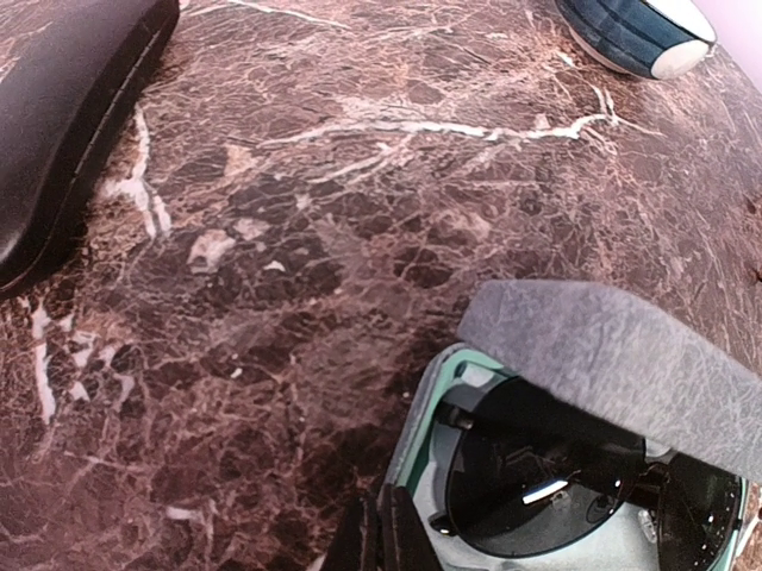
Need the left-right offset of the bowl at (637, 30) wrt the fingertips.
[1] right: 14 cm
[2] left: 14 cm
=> [1] right: 14 cm
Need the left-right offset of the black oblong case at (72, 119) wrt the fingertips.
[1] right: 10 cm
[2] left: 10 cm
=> [2] left: 10 cm
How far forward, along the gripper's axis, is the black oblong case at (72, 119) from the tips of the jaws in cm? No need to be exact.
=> 5 cm
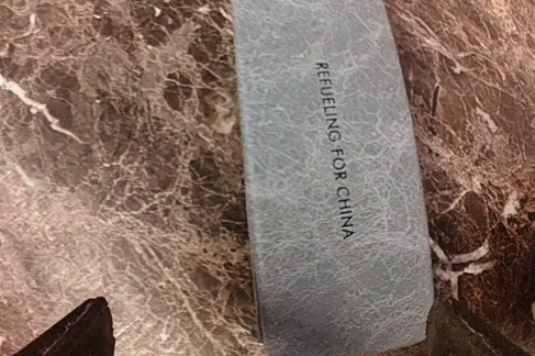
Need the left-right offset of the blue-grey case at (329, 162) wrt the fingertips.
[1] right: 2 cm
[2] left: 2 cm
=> [1] right: 2 cm
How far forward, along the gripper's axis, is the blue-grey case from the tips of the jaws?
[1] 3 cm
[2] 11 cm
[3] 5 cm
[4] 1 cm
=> [3] 5 cm
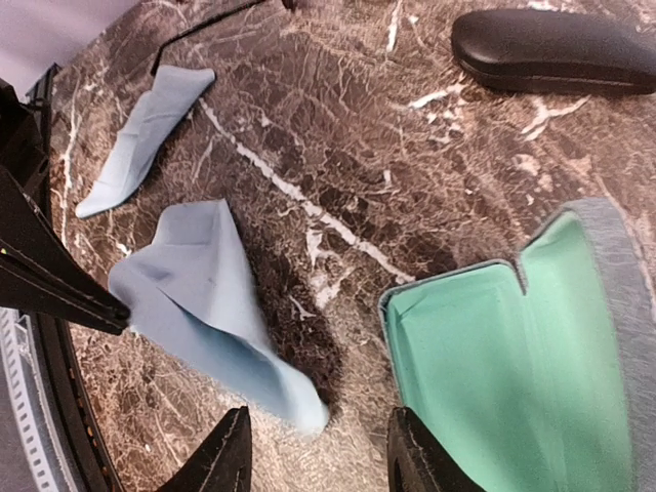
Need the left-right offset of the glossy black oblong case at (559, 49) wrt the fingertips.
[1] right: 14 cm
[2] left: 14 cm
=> [1] right: 14 cm
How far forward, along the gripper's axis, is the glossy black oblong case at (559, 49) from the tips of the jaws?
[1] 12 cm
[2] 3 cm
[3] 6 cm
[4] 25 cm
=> [1] 12 cm
